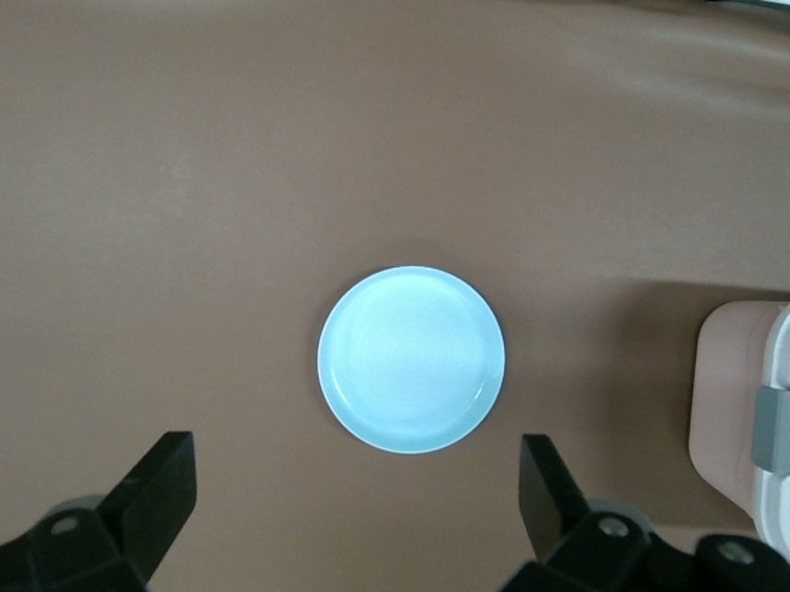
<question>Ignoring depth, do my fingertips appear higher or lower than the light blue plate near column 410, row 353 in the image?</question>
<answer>lower</answer>
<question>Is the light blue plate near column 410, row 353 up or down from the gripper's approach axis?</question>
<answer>down</answer>
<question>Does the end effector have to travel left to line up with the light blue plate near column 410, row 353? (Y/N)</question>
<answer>N</answer>
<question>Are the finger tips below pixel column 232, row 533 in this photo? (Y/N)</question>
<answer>N</answer>
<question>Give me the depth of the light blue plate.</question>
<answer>about 56.1 cm</answer>
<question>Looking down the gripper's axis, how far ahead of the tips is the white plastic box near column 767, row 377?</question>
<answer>about 26.9 cm</answer>
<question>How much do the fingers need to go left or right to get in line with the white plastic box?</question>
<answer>right 31.1 cm</answer>
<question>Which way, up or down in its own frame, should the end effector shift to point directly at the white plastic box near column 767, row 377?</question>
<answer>down</answer>
